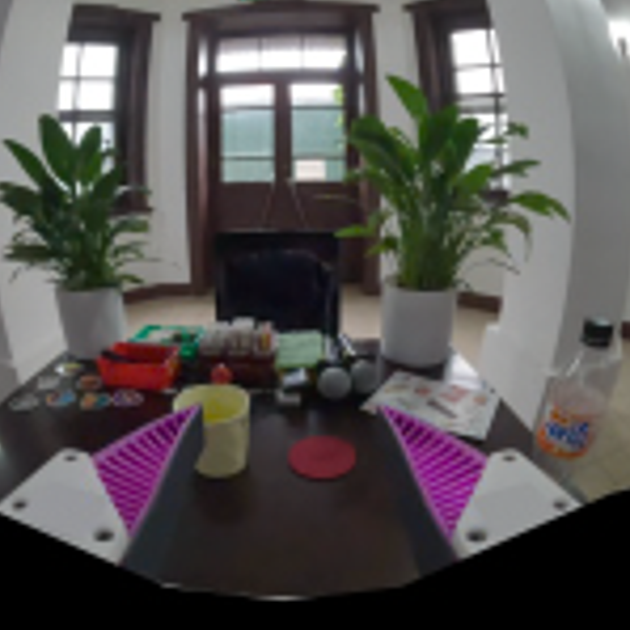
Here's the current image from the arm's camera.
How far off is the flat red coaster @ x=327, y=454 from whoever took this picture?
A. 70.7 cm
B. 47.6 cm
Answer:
B
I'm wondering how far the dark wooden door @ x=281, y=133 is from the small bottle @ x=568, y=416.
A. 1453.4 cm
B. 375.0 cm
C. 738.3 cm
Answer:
B
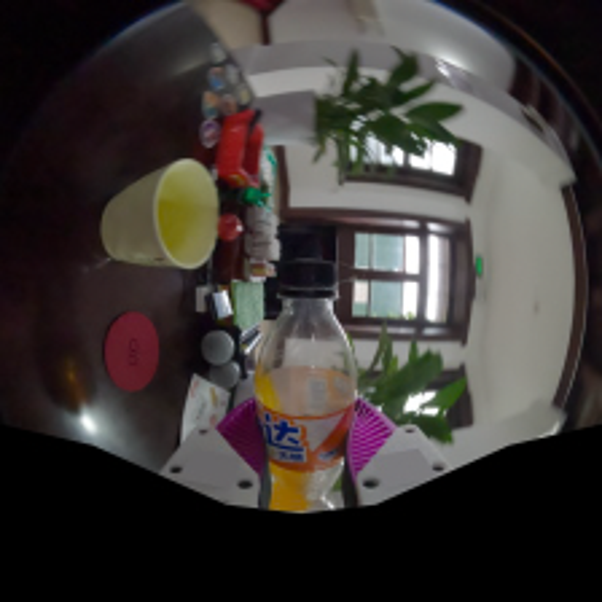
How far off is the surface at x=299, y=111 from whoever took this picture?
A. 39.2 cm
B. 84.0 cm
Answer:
A
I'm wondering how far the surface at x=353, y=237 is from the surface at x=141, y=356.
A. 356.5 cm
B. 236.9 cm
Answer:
A
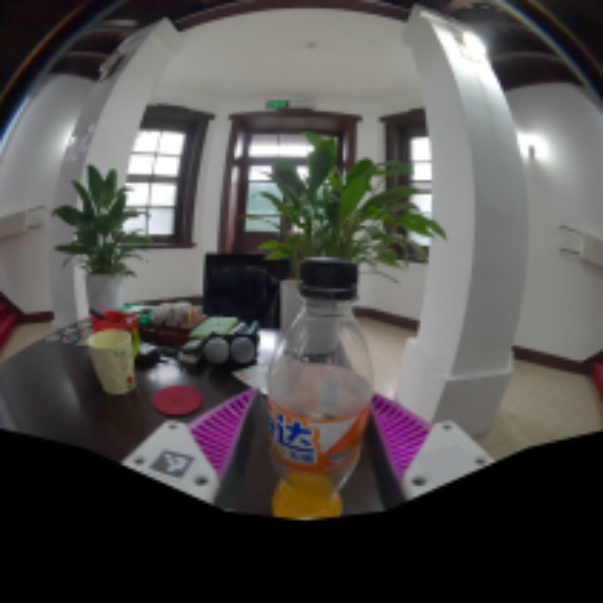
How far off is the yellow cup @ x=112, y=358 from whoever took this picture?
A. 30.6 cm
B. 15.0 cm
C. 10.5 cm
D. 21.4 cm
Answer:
A
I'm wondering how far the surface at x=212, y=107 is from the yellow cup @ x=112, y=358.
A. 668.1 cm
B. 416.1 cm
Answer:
B
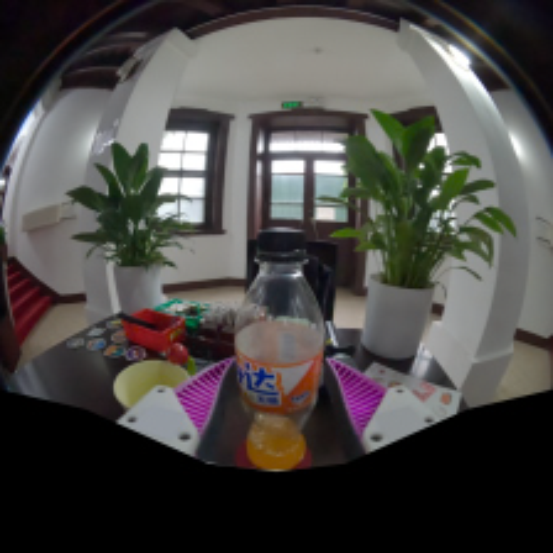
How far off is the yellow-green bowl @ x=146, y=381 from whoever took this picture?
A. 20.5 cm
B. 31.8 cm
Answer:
A
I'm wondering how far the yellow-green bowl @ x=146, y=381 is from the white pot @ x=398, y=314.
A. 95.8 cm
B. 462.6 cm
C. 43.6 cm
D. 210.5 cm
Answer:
C
